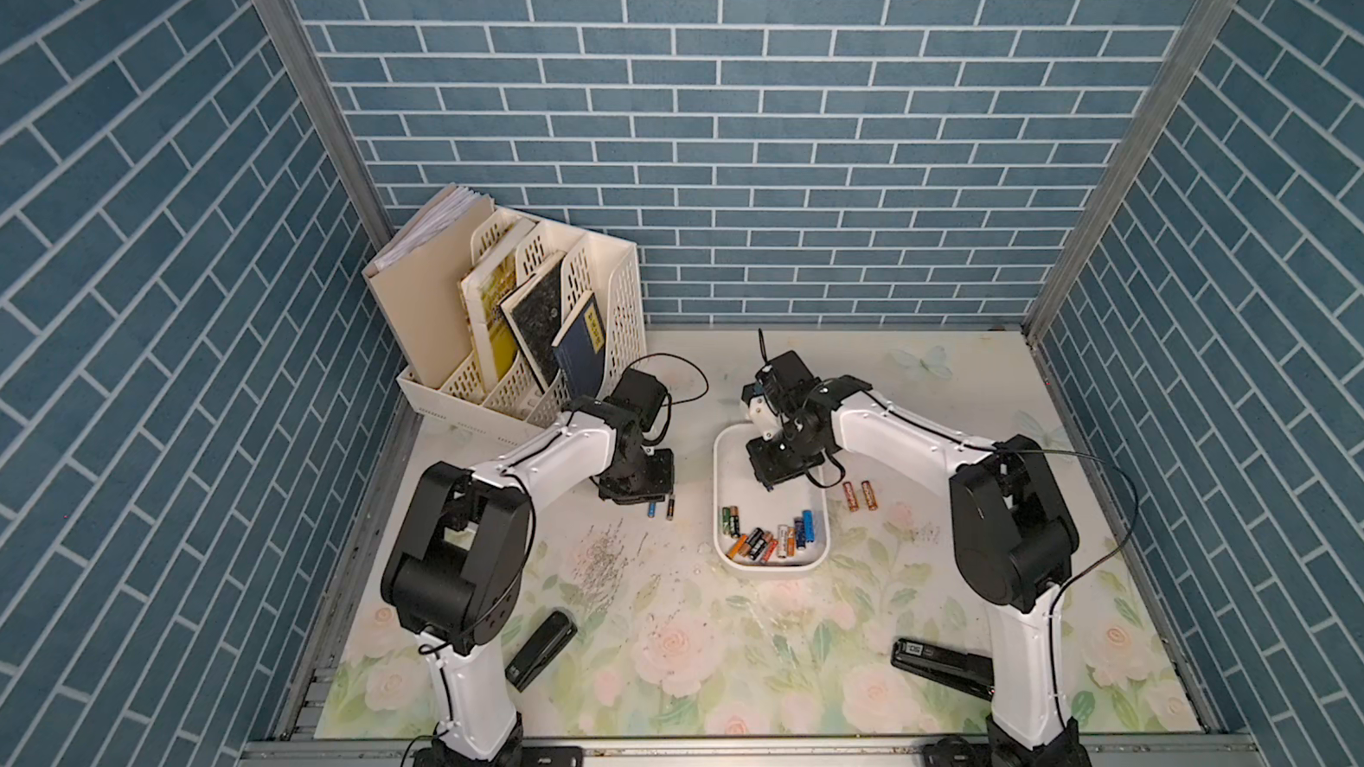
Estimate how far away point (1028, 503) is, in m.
0.589
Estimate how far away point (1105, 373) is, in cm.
106.7
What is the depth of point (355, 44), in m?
0.861
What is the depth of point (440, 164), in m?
1.003
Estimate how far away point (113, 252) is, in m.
0.601
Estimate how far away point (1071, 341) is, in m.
1.174
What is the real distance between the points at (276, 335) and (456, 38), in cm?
46.2
